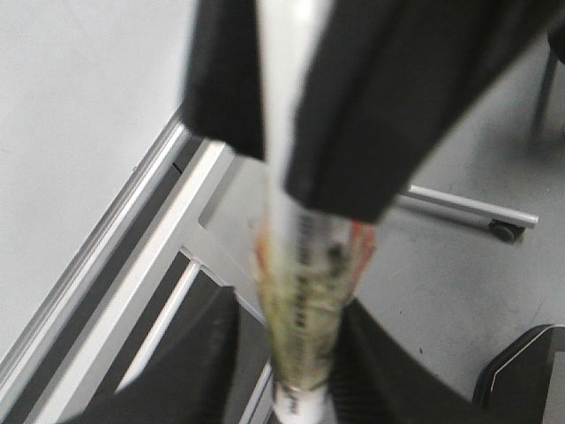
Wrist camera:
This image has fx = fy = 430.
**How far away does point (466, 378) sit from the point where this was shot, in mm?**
Approx. 896 mm

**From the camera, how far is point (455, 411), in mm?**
Approx. 64 mm

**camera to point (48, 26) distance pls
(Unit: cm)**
Approx. 19 cm

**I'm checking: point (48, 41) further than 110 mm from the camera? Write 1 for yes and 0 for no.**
1

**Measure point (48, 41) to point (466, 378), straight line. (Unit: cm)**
Approx. 96 cm

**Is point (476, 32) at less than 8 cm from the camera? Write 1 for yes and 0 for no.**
1

